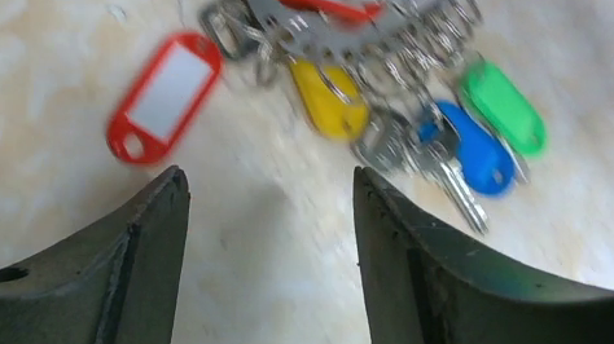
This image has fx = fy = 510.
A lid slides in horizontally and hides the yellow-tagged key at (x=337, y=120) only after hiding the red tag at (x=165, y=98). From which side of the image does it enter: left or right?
left

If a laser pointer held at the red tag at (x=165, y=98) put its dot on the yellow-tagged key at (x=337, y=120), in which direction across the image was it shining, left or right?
right

